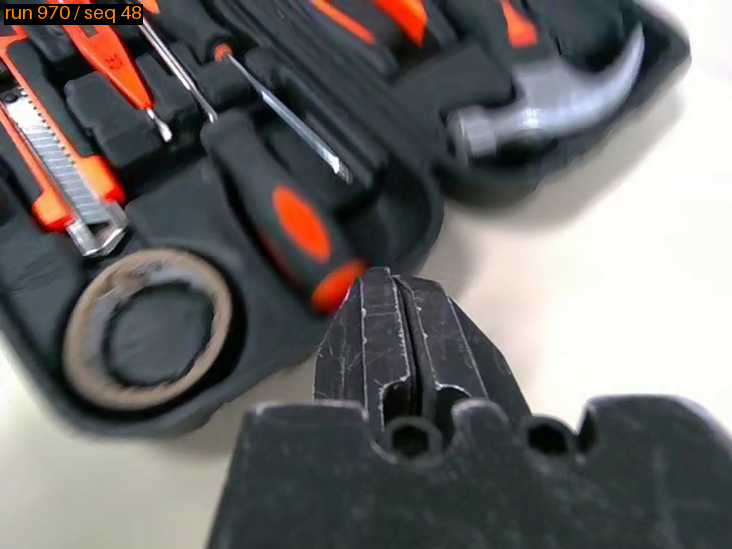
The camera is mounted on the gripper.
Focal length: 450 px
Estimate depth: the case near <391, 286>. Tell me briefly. Somewhere near 0.081 meters.
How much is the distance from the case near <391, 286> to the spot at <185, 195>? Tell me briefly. About 0.113 meters.
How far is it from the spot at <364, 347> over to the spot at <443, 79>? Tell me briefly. Somewhere around 0.159 meters.
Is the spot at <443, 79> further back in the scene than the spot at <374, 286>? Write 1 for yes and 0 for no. 1
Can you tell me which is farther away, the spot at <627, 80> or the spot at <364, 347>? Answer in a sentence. It would be the spot at <627, 80>.
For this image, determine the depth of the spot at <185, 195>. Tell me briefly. 0.165 meters, roughly.
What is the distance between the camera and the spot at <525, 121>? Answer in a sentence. It's roughly 0.182 meters from the lens.
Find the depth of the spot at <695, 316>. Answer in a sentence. It's about 0.158 meters away.
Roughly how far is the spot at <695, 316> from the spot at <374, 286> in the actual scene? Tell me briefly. Just about 0.138 meters.
